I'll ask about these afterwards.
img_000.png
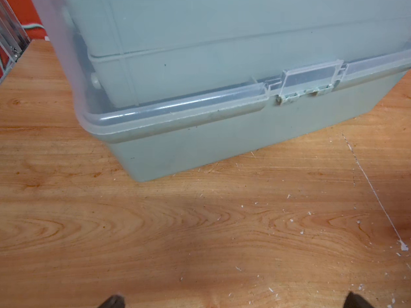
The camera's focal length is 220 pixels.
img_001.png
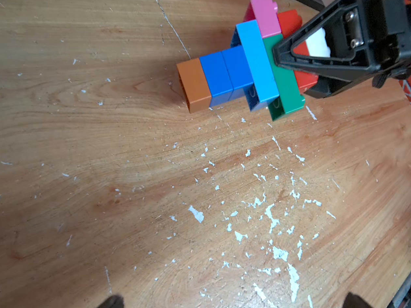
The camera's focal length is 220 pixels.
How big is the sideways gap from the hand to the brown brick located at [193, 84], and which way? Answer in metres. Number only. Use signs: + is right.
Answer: -0.03
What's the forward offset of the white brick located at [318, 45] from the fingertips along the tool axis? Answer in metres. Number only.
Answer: 0.18
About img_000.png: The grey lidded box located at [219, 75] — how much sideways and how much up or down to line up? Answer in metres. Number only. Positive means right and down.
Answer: [-0.01, -0.08]
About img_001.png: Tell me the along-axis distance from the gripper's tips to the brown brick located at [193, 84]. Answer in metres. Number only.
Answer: 0.15
